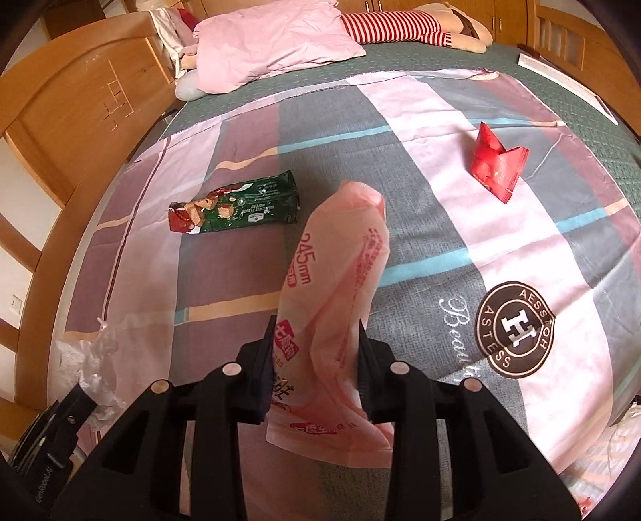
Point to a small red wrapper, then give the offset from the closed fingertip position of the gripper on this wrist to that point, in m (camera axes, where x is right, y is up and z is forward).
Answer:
(496, 160), offset (0.183, 0.139, 0.059)

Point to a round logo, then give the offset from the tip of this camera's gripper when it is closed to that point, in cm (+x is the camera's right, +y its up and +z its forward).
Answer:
(515, 328), offset (15.0, -1.5, 0.9)

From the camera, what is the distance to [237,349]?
18.0 cm

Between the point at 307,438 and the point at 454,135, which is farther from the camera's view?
the point at 454,135

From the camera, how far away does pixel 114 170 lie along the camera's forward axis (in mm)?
395

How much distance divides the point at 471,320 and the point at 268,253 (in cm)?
17.9

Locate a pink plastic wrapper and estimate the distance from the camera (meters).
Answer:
(332, 281), 0.088 meters

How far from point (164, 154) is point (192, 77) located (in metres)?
0.391

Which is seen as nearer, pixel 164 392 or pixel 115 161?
pixel 164 392

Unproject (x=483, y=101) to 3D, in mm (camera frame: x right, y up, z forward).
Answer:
(299, 286, 297)

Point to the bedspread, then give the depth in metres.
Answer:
[460,224], 0.194 metres

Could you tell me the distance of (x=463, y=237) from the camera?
187 millimetres

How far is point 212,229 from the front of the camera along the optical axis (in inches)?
9.48

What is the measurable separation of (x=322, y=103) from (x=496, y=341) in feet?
1.357

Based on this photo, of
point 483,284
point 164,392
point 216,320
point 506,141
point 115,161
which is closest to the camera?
point 164,392

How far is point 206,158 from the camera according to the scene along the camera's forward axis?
34.3cm

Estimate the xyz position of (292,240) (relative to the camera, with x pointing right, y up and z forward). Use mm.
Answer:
(-23, 18, 222)

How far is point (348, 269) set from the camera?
3.47 inches

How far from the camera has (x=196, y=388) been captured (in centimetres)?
7.1

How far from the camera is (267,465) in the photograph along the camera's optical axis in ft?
0.421

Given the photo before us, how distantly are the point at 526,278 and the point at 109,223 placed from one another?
0.582 meters
